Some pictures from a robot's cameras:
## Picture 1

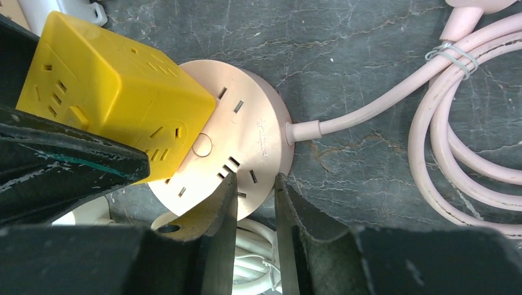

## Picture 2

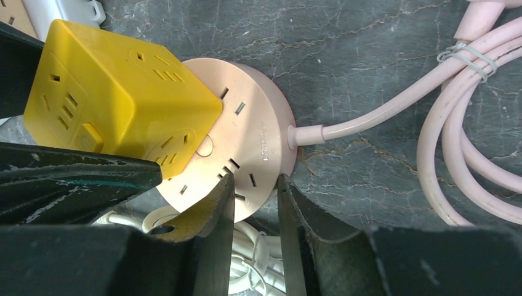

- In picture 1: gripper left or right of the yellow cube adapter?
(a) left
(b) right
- b
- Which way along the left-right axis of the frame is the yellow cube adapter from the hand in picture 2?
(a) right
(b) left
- b
